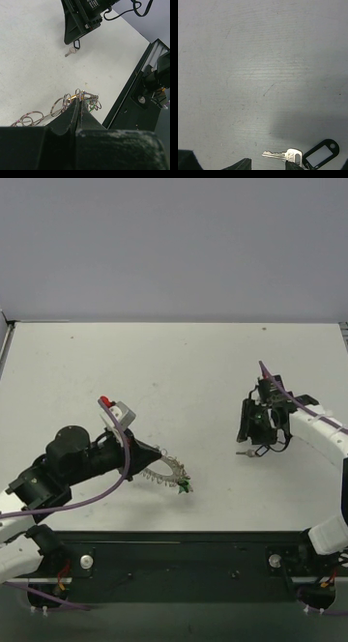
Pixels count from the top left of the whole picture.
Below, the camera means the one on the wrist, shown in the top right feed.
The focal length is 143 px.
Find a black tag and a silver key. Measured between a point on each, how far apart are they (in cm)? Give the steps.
Black tag: at (321, 153), depth ≈ 16.9 cm
Silver key: at (282, 156), depth ≈ 18.4 cm
Gap in the image plane ≈ 4.6 cm
Depth gap = 18.4 - 16.9 = 1.5 cm
Straight-line distance = sqrt(gap in the image plane^2 + depth gap^2) = sqrt(4.6^2 + 1.5^2) = 4.8 cm
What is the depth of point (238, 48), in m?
0.19
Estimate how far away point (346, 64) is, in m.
0.15
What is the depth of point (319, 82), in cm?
16.2
